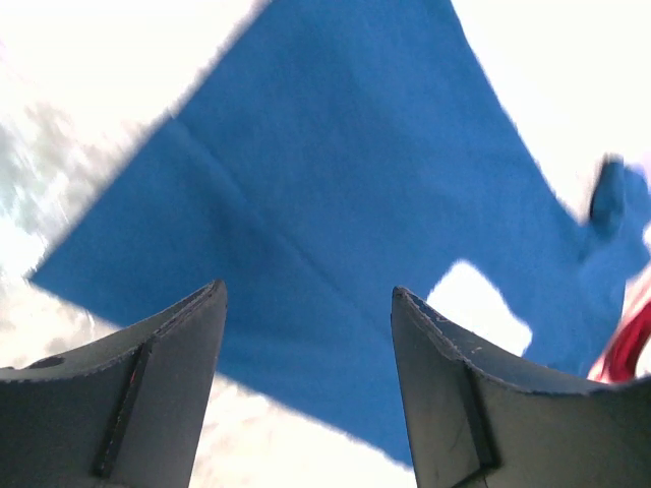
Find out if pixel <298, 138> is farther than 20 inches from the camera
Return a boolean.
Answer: false
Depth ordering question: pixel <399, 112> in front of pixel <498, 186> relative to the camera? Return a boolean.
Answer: true
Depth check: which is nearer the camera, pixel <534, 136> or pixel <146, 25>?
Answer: pixel <146, 25>
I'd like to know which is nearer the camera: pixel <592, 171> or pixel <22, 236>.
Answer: pixel <22, 236>
